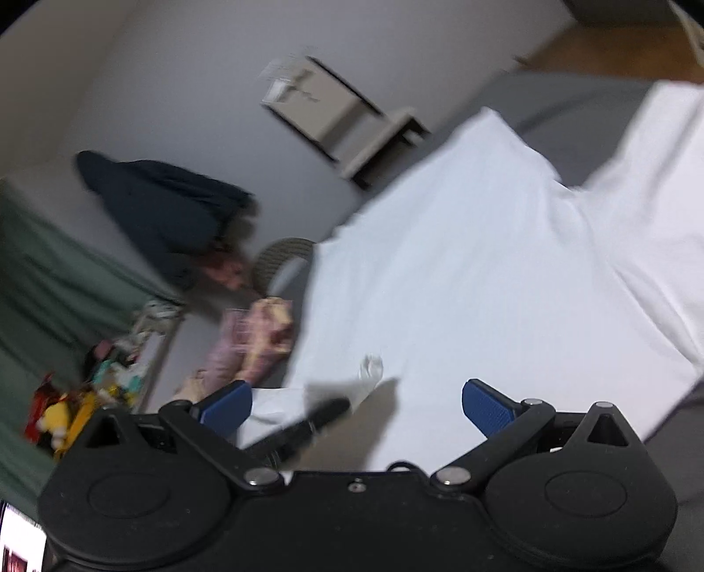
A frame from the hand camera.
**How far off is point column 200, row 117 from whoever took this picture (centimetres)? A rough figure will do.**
Somewhere near 138 cm.

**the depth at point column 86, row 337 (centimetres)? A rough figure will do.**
135 cm from the camera.

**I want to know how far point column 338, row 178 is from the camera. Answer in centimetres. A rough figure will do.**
It's about 170 cm away.

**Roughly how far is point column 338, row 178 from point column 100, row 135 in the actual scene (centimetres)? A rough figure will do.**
Straight line: 146 cm.

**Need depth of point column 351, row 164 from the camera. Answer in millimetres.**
Depth: 1295 mm.

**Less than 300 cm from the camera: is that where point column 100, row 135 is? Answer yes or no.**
yes

